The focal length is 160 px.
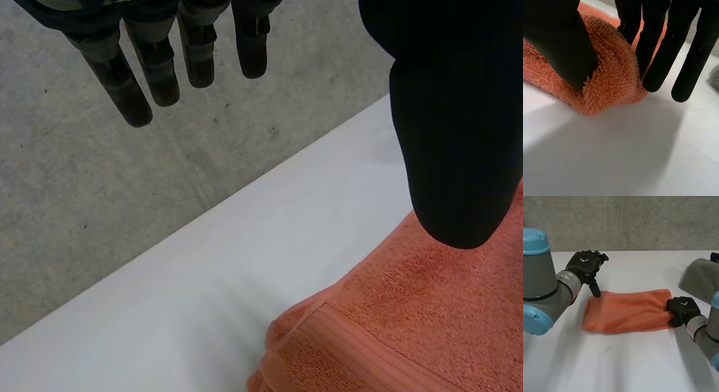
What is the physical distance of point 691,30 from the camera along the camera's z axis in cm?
56.5

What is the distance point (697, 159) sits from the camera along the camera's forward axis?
222 mm

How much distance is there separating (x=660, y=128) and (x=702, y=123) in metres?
0.089

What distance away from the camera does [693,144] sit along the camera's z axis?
0.780 ft

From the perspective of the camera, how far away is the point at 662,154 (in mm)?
214

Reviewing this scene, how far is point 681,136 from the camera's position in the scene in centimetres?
24.2

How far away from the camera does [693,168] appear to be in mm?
211

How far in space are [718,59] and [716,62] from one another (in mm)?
81

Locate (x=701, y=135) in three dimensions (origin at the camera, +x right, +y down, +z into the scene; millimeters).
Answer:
(130, 61, 253)

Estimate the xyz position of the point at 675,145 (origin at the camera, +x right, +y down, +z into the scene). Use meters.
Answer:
(0.079, 0.069, 0.228)

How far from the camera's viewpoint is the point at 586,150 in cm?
19.2

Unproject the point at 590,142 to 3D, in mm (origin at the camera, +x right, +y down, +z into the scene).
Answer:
(-37, 54, 199)

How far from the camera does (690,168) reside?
0.210 metres

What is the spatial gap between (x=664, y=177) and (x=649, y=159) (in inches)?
1.08

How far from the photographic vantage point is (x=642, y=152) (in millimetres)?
208

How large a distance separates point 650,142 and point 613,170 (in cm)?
6.5

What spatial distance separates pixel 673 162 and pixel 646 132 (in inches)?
2.08

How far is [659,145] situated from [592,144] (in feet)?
0.300
